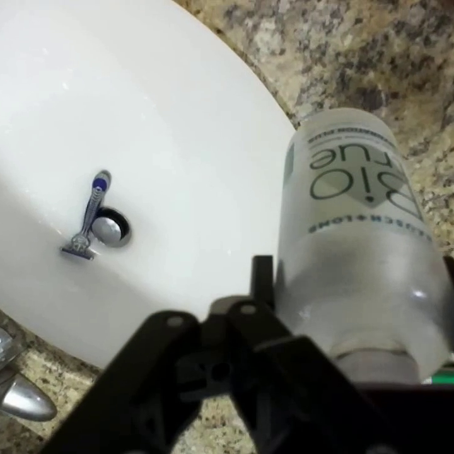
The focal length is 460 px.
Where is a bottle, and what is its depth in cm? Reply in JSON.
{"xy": [364, 298], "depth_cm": 13.2}
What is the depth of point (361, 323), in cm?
13.0
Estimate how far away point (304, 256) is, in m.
0.146
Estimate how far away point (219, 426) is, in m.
0.445
